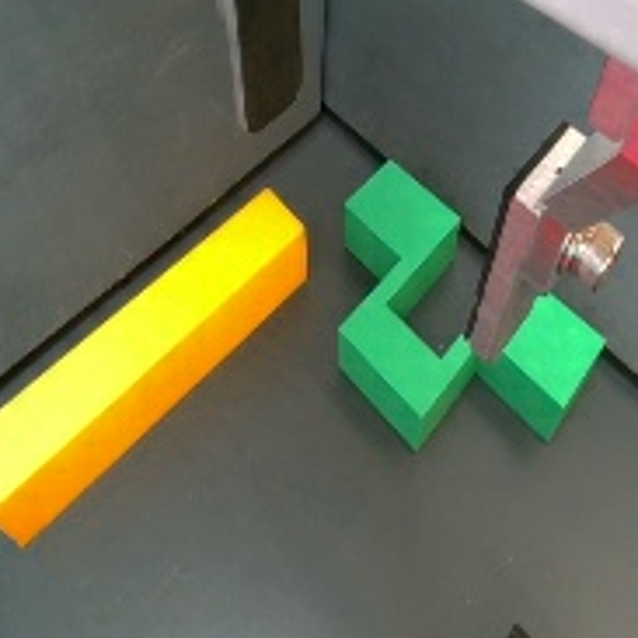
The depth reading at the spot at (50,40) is 33.1 centimetres.
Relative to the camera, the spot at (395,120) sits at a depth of 39.3 centimetres.
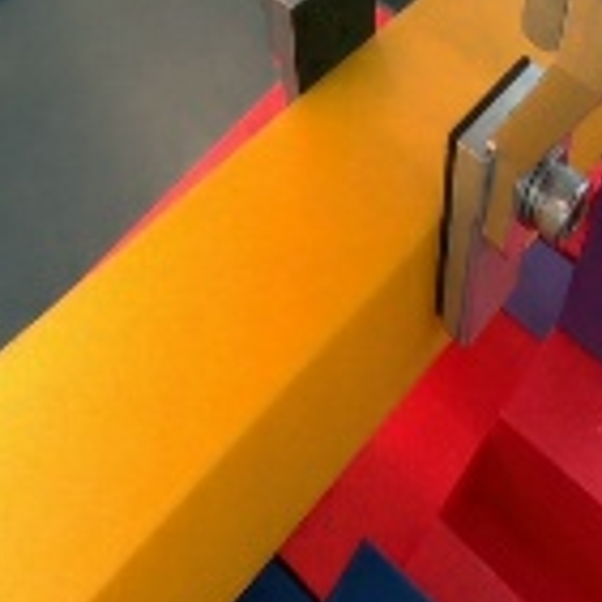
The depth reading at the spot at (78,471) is 9.3 centimetres.
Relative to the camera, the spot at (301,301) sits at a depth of 10.8 centimetres.
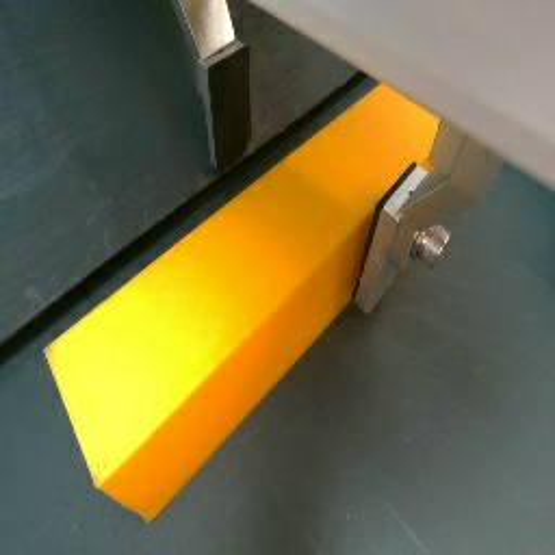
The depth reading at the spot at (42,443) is 11.9 centimetres.
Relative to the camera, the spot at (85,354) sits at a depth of 9.3 centimetres.
